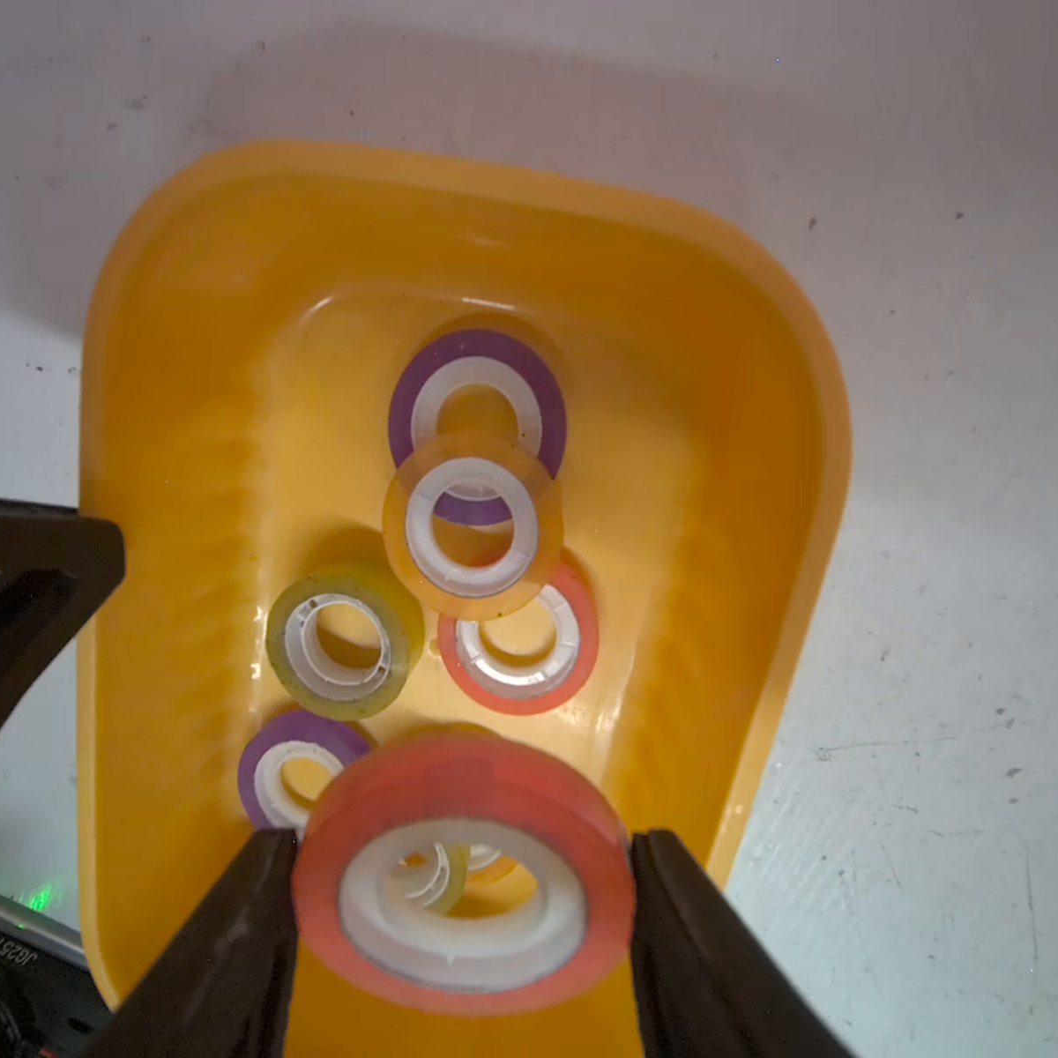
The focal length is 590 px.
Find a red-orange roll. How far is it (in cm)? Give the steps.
Position in the image: (464, 779)
Endpoints: (294, 875), (631, 875)
Size in pixels = 631 - 294 = 337 px
True size ~ 5.0 cm
Distance = focal length * true size / size in pixels = 590 * 5.0 / 337 = 8.8 cm
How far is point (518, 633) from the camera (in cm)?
19.7
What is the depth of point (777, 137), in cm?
15.9
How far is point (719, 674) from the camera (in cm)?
15.5
